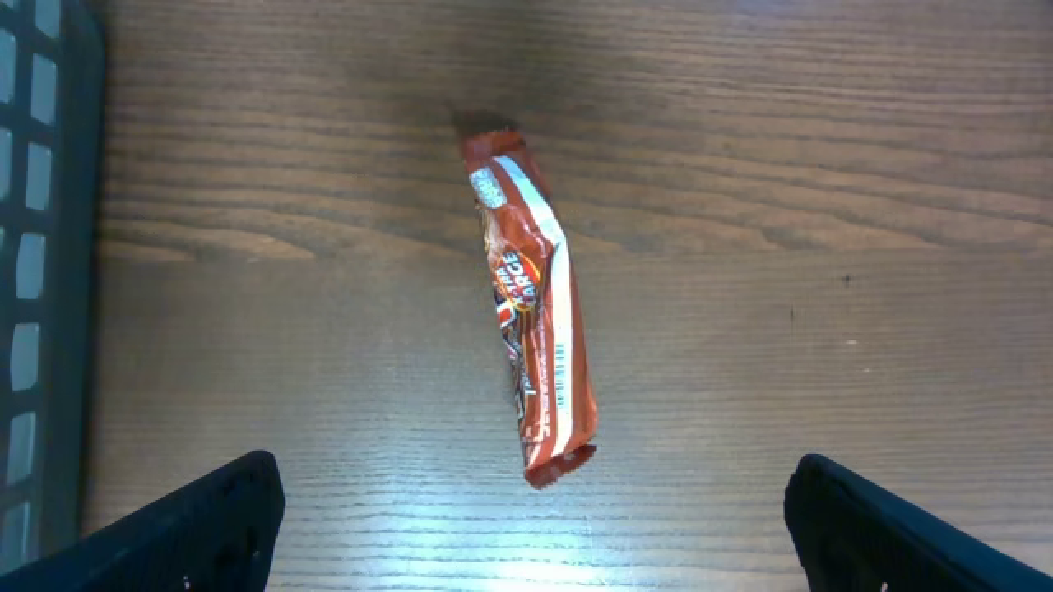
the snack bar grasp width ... 0.04 meters
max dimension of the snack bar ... 0.18 meters
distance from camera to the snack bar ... 0.25 meters
